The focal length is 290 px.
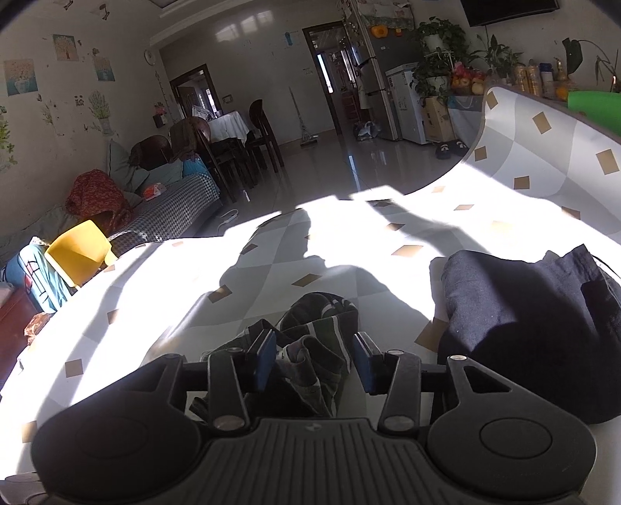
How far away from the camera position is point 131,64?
6.924 ft

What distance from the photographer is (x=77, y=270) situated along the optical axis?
27.63 inches

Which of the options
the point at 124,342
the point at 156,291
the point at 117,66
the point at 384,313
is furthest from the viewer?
the point at 117,66

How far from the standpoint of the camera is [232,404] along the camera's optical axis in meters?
0.063

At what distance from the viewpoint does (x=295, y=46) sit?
140.95 inches

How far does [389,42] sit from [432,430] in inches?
120.88

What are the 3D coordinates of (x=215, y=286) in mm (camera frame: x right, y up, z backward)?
(-189, -33, -542)

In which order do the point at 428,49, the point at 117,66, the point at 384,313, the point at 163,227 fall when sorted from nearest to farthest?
the point at 384,313, the point at 163,227, the point at 428,49, the point at 117,66

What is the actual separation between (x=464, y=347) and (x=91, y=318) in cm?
75.3

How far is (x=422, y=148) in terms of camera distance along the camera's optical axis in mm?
2153

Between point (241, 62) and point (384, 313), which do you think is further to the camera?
point (241, 62)

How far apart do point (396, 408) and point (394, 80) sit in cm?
275.4

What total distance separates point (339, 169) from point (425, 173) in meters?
0.895

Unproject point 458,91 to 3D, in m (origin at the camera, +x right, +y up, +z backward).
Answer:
(1.020, 1.246, -1.553)

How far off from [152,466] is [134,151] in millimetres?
2564

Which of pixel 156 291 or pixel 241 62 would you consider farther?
pixel 241 62

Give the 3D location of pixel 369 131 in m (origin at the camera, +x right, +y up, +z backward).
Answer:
(0.709, 1.719, -3.270)

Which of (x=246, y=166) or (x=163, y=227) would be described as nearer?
(x=163, y=227)

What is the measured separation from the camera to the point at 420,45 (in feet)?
6.135

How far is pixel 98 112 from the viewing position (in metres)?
1.626

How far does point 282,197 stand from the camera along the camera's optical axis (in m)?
2.035

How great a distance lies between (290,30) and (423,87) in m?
3.148

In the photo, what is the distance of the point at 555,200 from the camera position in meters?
0.423
